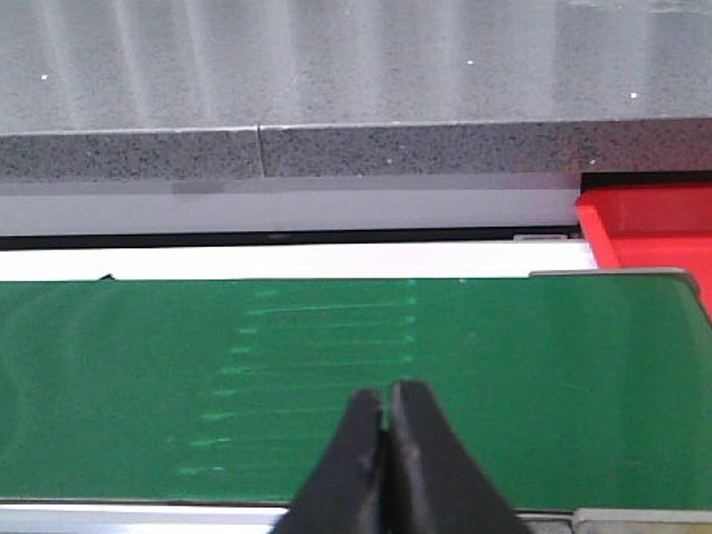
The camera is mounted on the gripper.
Work out which of the spot at (239, 214) and the spot at (673, 387) is closer to the camera. Reply in plain English.
That would be the spot at (673, 387).
What's the depth to the spot at (385, 460)? No need to be exact. Reply in plain English.
Its depth is about 4 inches.
the depth at the spot at (432, 160)? No need to be exact. Reply in plain English.
Its depth is about 20 inches.
camera to the spot at (5, 474) distance pls
No need to be exact. Reply in plain English.
11 inches from the camera.
